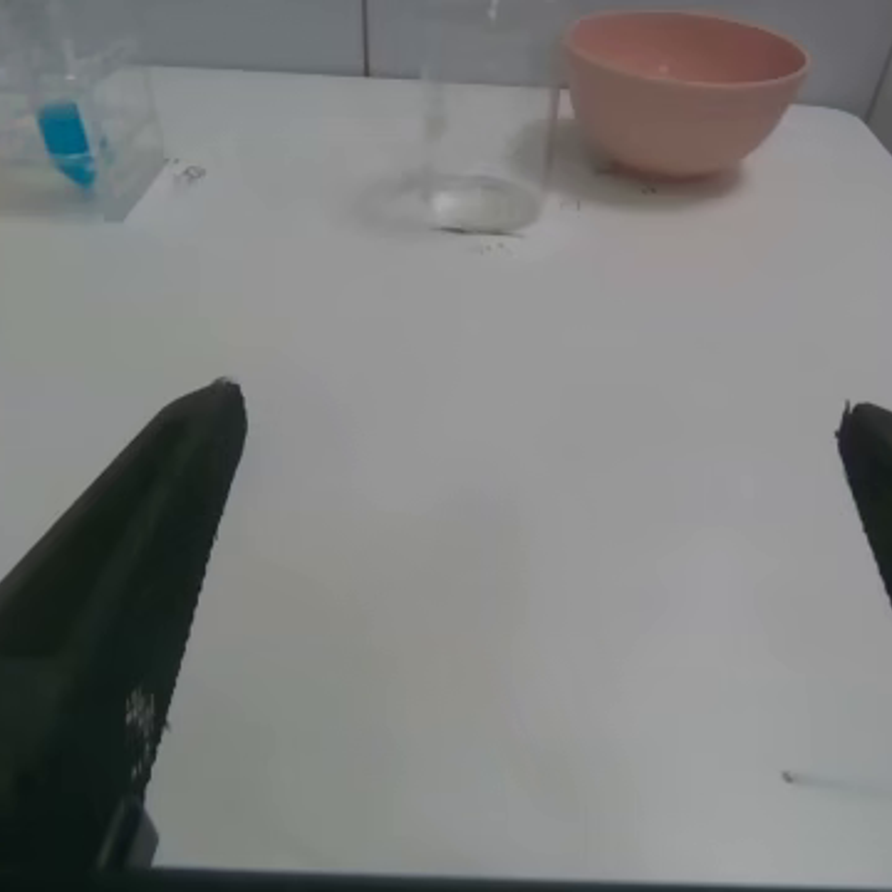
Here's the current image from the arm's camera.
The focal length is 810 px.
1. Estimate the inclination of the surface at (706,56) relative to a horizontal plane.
~73°
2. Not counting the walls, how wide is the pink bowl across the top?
~14.1 centimetres
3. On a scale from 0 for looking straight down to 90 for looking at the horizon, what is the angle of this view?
~48°
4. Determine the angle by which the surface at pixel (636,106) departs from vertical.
~18°
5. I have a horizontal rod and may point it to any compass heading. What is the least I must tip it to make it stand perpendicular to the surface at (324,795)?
~90°
